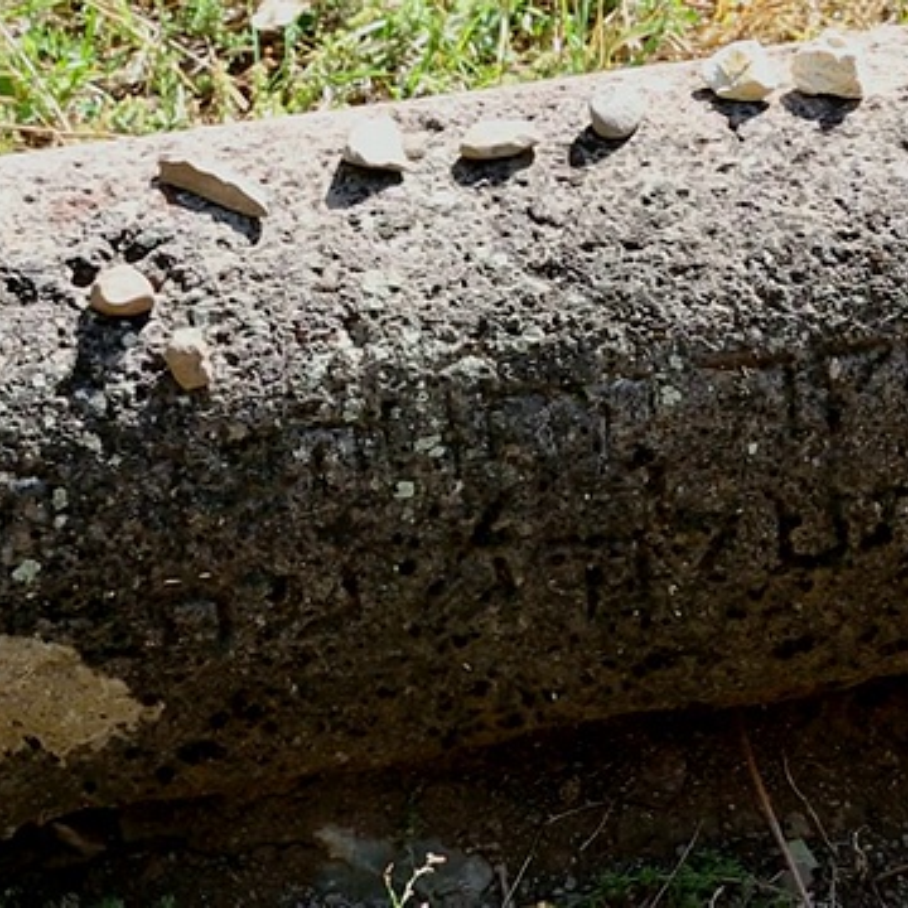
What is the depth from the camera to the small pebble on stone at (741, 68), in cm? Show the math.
Opposite edges: (701, 73), (781, 73)
True span parallel to the image plane ≈ 8.6 cm
Span in pixels = 781 - 701 = 80 px
Focal length ≈ 2230 px
Distance = focal length · true span / span in pixels = 2230 · 8.6 / 80 = 239.7 cm
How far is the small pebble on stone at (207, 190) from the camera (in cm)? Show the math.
Opposite edges: (157, 163), (269, 207)
True span parallel to the image plane ≈ 12.2 cm
Span in pixels = √((269 - 157)² + (207 - 163)²) = 120 px
Distance = focal length · true span / span in pixels = 2230 · 12.2 / 120 = 226.7 cm
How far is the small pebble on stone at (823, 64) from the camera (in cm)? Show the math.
Opposite edges: (789, 69), (862, 69)
True span parallel to the image plane ≈ 7.7 cm
Span in pixels = 862 - 789 = 73 px
Distance = focal length · true span / span in pixels = 2230 · 7.7 / 73 = 235.2 cm
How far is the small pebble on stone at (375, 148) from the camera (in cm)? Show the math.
Opposite edges: (342, 151), (406, 151)
True span parallel to the image plane ≈ 6.7 cm
Span in pixels = 406 - 342 = 64 px
Distance = focal length · true span / span in pixels = 2230 · 6.7 / 64 = 233.5 cm
